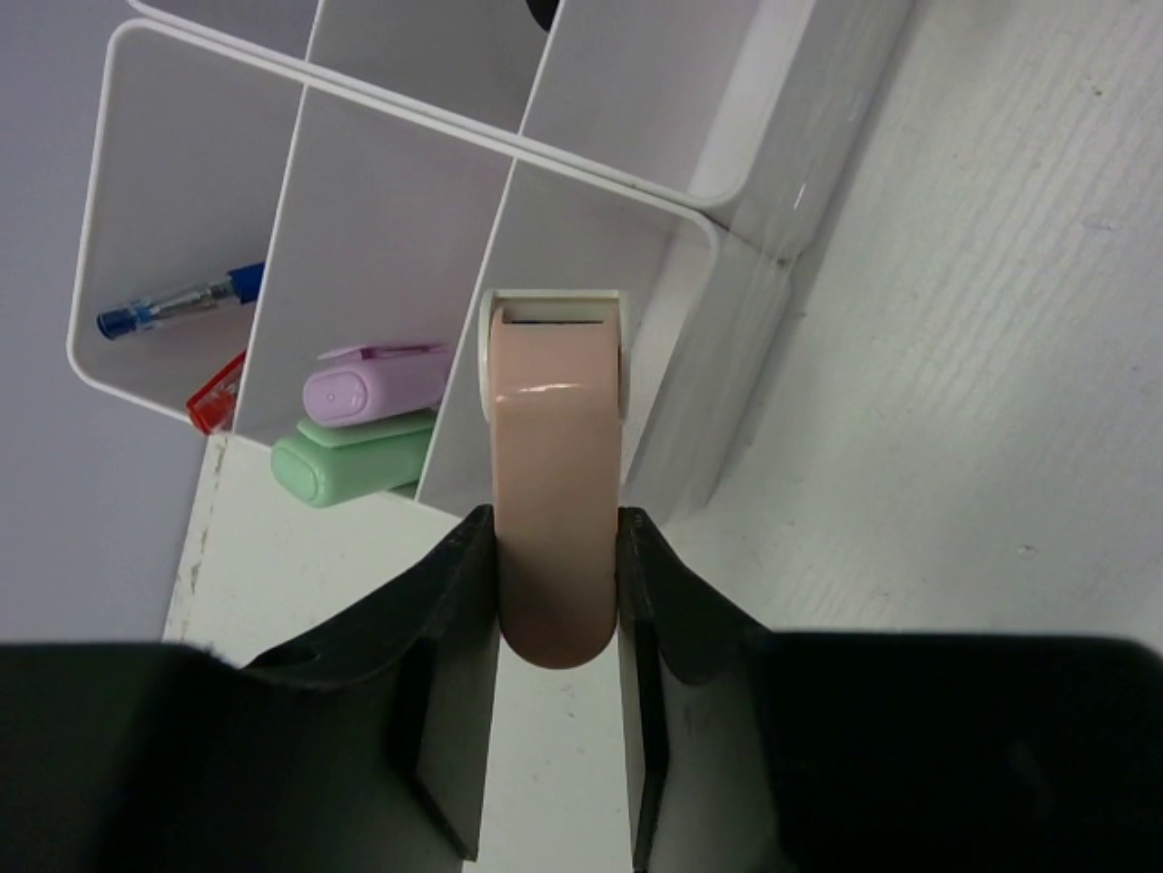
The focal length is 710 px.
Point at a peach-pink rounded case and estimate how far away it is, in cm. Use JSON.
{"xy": [556, 490], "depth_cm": 12.2}
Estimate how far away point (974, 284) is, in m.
0.198
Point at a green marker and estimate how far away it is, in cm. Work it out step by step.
Location: (353, 453)
Endpoints: (271, 467), (423, 456)
Span in the image = √((423 - 271)² + (467 - 456)²) = 152 px
True span ≈ 3.8 cm
Distance from the camera = focal length × true span / span in the image = 710 × 3.8 / 152 = 17.8 cm
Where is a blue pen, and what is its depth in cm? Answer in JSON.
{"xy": [173, 304], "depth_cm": 20.1}
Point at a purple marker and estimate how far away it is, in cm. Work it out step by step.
Location: (378, 384)
Endpoints: (303, 389), (445, 381)
Span in the image = √((445 - 303)² + (389 - 381)²) = 142 px
True span ≈ 3.5 cm
Distance from the camera = focal length × true span / span in the image = 710 × 3.5 / 142 = 17.5 cm
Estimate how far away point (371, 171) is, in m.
0.193
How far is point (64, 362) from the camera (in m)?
0.319
